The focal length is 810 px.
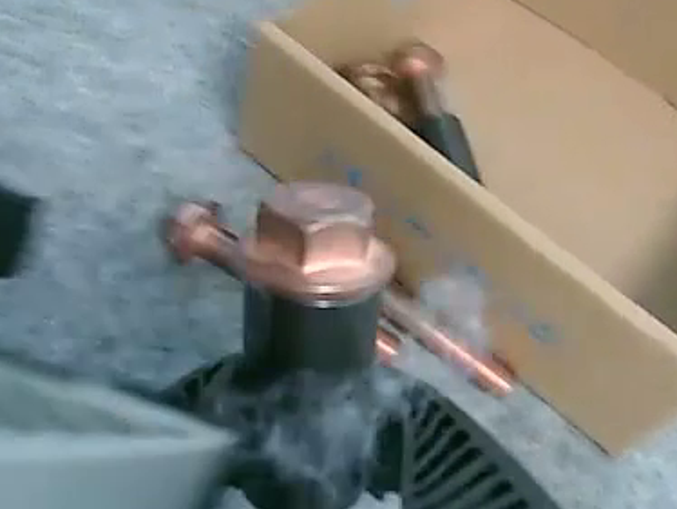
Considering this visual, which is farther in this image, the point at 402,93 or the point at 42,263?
the point at 402,93

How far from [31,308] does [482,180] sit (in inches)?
5.75

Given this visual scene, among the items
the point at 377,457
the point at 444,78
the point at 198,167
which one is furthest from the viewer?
the point at 444,78

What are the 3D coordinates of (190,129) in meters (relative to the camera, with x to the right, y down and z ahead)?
(-0.048, -0.041, 0.267)

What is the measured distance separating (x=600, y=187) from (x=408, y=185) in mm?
99

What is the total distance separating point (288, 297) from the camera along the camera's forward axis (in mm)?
98

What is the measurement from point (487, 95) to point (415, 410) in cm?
20.8

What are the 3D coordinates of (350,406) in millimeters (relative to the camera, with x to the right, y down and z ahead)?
(2, 19, 105)

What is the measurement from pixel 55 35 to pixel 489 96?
15.5 cm

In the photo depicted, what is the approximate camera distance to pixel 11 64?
267mm

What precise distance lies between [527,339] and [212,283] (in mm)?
90

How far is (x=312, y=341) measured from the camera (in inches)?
3.97

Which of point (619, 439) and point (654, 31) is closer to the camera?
point (619, 439)

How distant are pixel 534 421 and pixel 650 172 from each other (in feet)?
0.371

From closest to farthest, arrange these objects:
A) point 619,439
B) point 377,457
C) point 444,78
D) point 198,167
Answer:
1. point 377,457
2. point 619,439
3. point 198,167
4. point 444,78

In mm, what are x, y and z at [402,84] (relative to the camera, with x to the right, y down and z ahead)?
(22, -59, 278)

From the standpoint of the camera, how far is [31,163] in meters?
0.247

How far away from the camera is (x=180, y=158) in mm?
260

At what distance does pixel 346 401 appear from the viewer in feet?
0.345

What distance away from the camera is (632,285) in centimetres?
26.1

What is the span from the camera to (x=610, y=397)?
0.694 ft

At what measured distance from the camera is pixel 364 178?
0.744 ft

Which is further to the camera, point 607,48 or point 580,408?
point 607,48
